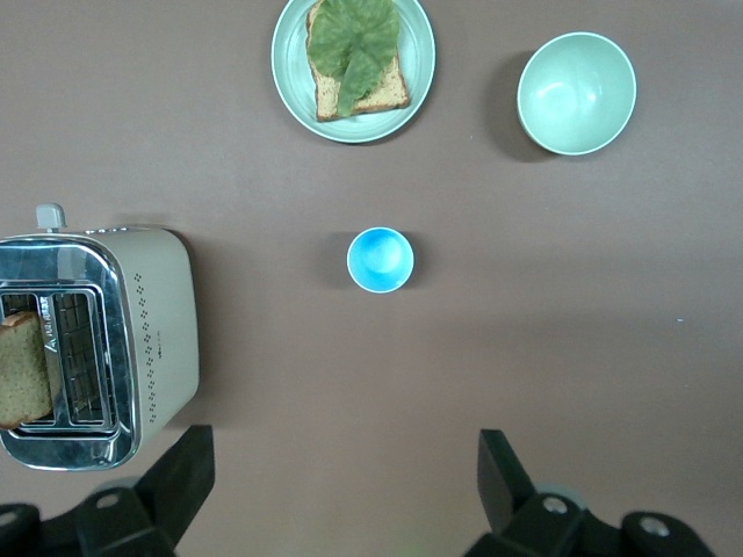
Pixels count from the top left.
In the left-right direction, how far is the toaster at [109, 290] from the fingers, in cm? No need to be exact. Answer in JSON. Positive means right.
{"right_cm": -25}
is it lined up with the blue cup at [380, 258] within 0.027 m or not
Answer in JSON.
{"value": false}
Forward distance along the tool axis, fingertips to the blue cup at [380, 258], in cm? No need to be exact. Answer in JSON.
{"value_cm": 43}
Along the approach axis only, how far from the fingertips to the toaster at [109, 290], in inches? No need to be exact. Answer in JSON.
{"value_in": 11}
